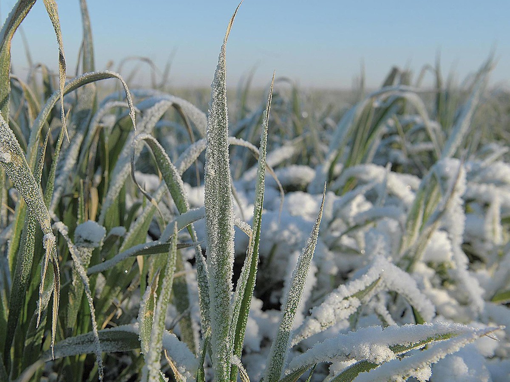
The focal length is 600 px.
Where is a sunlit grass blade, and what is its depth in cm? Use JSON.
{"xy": [128, 149], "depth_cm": 35.7}
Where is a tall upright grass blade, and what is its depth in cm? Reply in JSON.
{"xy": [24, 265], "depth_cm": 28.6}
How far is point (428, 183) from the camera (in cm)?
46.3
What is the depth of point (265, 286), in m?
0.457
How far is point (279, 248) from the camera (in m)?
0.456
